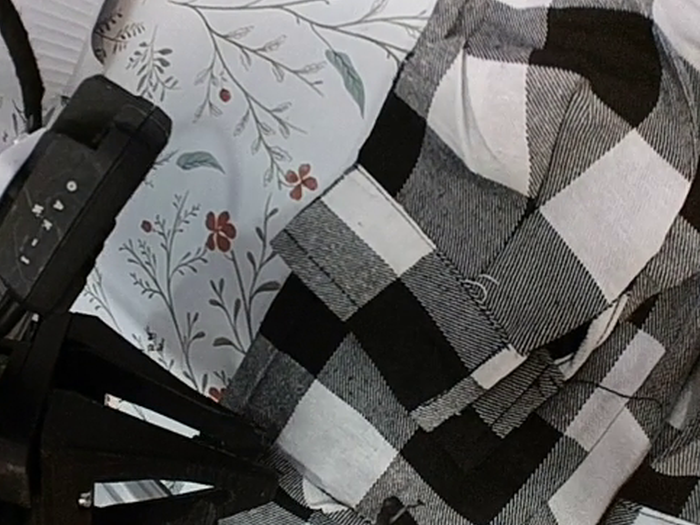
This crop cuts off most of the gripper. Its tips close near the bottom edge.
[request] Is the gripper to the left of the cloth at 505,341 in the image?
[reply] Yes
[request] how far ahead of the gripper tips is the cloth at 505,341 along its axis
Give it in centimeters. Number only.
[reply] 5
